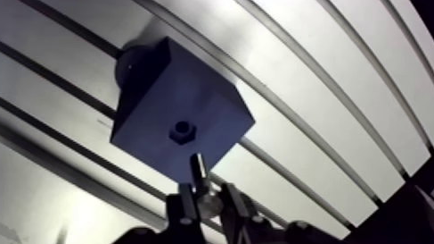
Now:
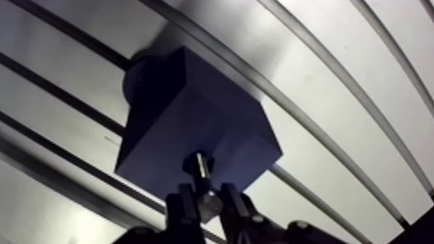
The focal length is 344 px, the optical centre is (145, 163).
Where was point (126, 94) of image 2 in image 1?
[118, 80]
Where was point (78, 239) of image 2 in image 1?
[72, 221]
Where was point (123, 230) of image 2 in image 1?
[116, 213]
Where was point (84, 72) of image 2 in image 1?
[80, 61]
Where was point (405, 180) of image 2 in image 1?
[375, 159]
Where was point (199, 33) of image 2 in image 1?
[181, 26]
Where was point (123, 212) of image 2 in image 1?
[113, 193]
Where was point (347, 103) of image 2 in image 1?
[313, 85]
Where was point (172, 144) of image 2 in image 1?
[160, 114]
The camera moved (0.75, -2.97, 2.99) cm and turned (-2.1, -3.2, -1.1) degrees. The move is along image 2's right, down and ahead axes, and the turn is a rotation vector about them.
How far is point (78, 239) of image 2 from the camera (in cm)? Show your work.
Same point in image 1: (72, 221)
Lens distortion: small
Corrected for the turn = (72, 221) rotated by (2.1, 3.2, 1.1) degrees = (91, 206)
Disparity in y = 206 - 239 = -33 px
Pixels from centre = 206 - 163 = 43 px
Depth = (focal length * move down - pixels from centre * move ahead) / disparity = (344 * (-2.97) - 43 * 2.99) / (-33) = (-1021.68 - 128.57) / (-33) = -1150.25 / (-33) = 34.9 cm
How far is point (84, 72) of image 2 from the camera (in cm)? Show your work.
Same point in image 1: (80, 61)
Lens distortion: too large to triangulate
Depth ≈ 24.7 cm
